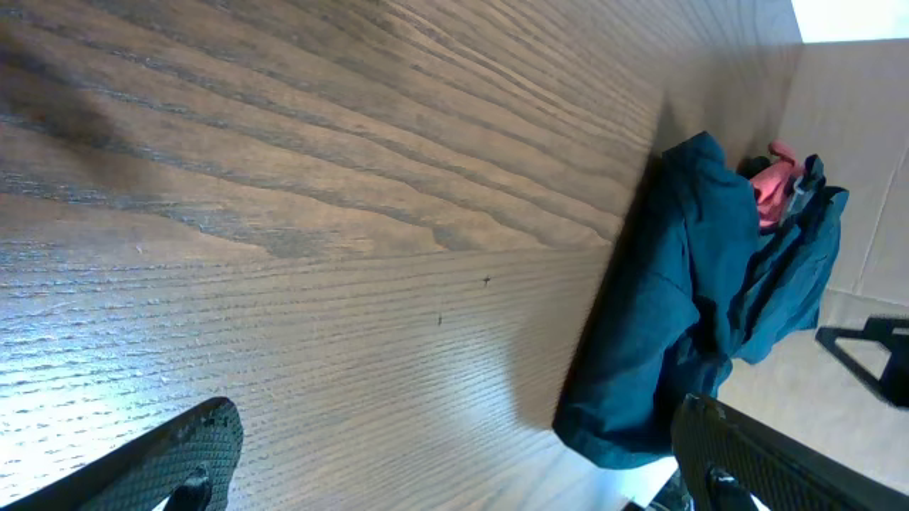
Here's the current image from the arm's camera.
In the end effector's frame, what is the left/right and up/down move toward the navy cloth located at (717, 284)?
You'd move 22 cm right and 12 cm down.
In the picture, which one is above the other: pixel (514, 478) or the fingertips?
The fingertips appear above pixel (514, 478) in the picture.
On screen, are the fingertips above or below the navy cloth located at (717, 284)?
In the photo, the fingertips are below the navy cloth located at (717, 284).
